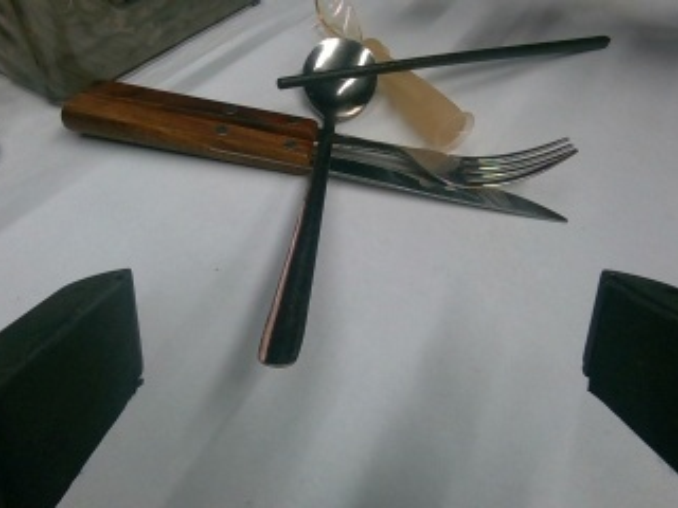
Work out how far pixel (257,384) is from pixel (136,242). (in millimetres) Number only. 67
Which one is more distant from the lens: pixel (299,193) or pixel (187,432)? pixel (299,193)
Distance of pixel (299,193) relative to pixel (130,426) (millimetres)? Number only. 102
